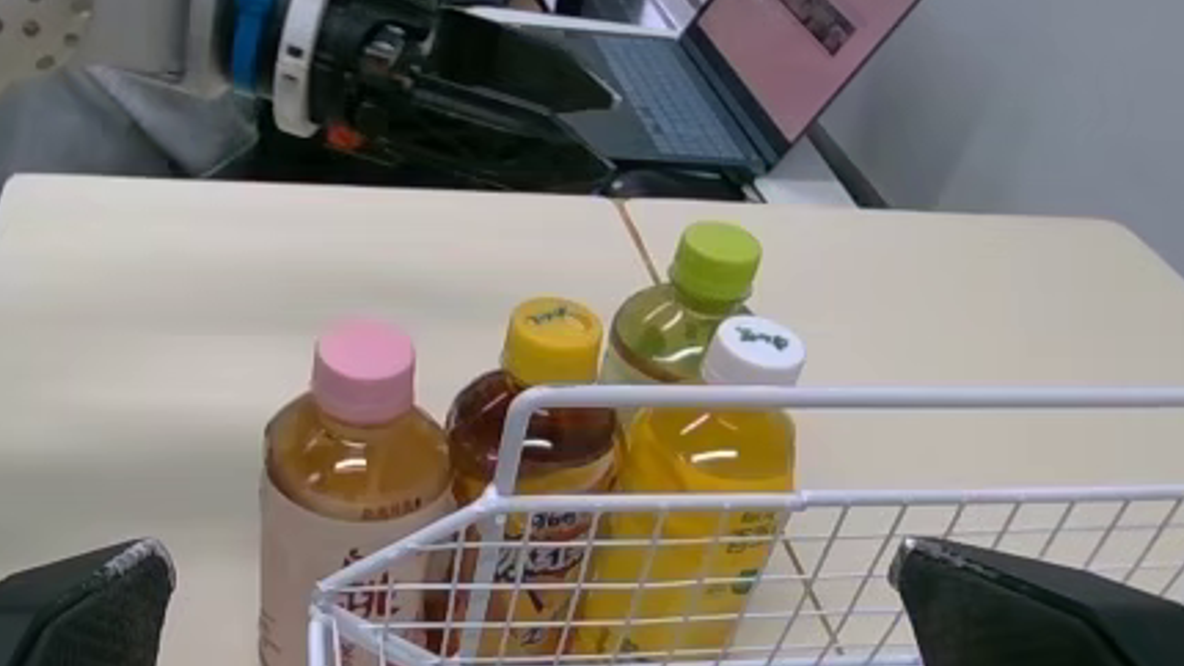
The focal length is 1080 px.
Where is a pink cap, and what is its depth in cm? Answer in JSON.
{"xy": [364, 364], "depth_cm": 32.5}
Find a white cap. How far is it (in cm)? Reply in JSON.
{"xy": [758, 350], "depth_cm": 35.0}
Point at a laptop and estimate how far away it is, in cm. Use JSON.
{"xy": [720, 97], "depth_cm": 123.1}
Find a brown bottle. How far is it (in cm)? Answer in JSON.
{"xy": [554, 331], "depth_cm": 34.8}
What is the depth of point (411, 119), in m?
0.38
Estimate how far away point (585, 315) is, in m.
0.35
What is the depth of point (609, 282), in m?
0.67
